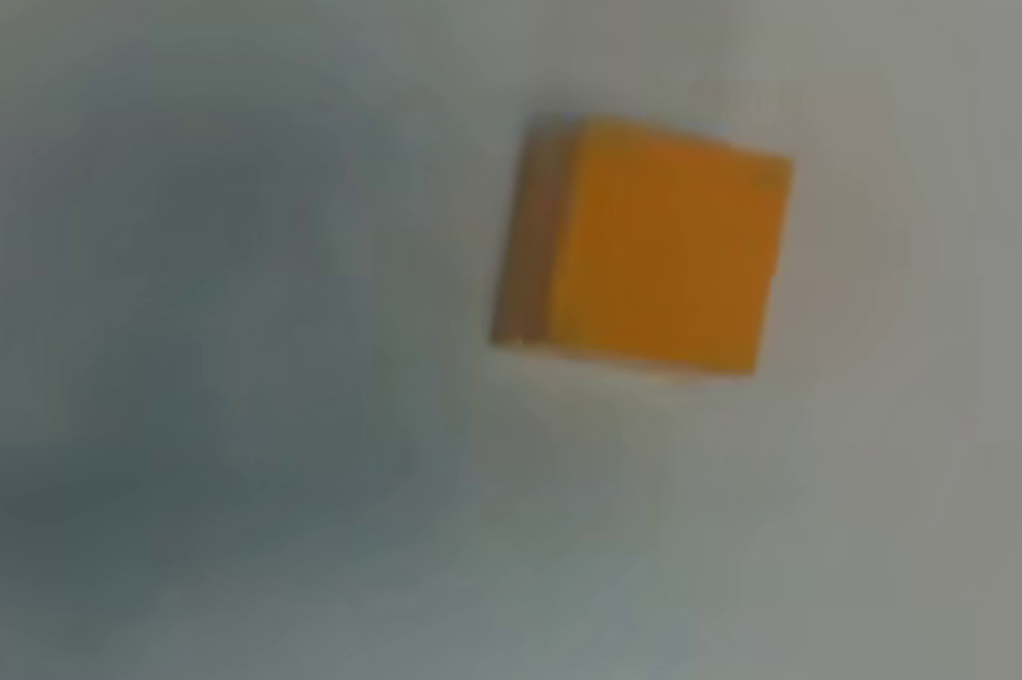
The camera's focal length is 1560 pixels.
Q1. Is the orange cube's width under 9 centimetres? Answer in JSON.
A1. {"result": true}

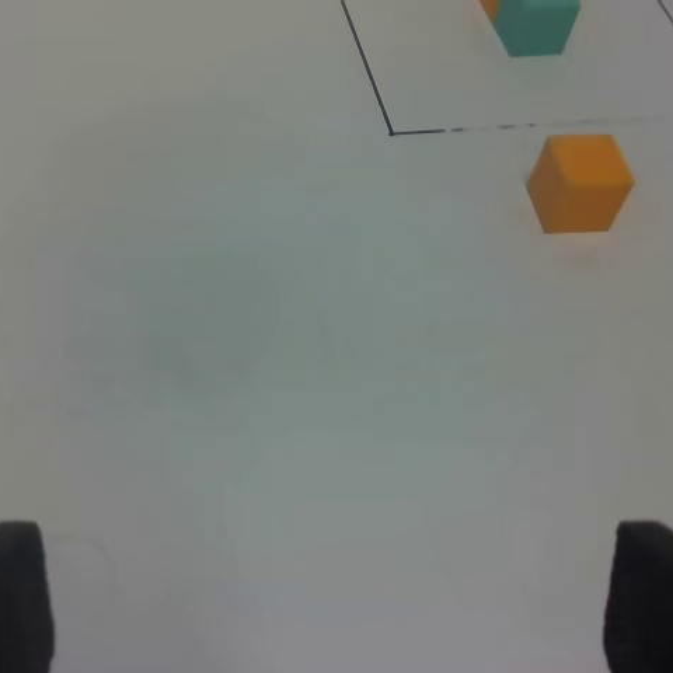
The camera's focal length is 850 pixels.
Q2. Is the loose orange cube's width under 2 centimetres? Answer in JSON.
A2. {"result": false}

